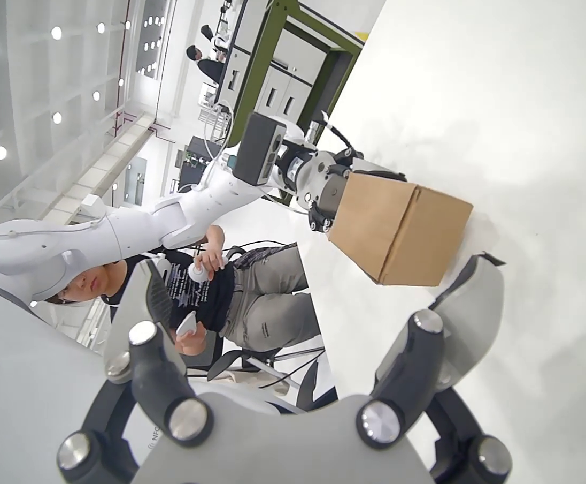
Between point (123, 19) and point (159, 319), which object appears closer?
point (159, 319)

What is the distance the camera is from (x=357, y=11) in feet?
6.18

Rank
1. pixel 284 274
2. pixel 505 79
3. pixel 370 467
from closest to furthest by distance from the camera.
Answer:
pixel 370 467, pixel 505 79, pixel 284 274

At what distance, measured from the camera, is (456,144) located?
27.0 cm

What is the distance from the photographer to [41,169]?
12.876 feet

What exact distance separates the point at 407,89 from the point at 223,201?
1.129 feet

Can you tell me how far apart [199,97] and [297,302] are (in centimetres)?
600.9

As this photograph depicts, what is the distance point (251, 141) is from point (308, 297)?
0.63 m

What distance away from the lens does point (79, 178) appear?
4620 mm

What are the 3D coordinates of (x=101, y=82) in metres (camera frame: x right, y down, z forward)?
(-3.868, -3.209, 4.843)

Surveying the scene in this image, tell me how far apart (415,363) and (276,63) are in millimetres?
1910

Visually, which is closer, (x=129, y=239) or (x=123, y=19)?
(x=129, y=239)

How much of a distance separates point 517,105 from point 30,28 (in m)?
5.75

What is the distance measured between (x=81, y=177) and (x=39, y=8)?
2.63m

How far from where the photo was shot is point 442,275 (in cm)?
23.6

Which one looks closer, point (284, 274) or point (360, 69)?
point (360, 69)

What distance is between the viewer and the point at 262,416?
2.36 inches

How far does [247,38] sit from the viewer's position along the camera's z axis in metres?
1.45

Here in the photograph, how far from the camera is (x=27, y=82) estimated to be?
3.40 m

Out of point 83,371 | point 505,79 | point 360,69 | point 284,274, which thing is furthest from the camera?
point 284,274

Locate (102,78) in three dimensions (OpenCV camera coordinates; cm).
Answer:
(-386.5, -331.2, 486.1)

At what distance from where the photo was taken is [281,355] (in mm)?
1057

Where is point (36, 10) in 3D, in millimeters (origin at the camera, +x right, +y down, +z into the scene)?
(-3722, -3358, 3157)
